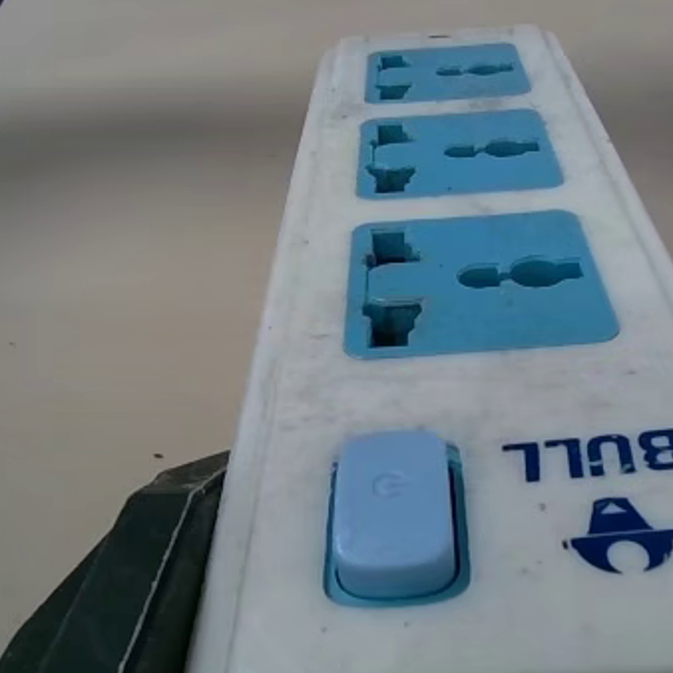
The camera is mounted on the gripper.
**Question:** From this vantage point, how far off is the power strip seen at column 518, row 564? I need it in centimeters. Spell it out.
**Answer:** Seven centimetres

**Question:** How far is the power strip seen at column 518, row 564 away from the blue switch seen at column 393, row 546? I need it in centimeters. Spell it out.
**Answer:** One centimetre

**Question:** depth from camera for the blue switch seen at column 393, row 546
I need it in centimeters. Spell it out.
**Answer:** Six centimetres

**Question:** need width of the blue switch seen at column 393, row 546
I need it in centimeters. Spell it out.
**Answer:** One centimetre

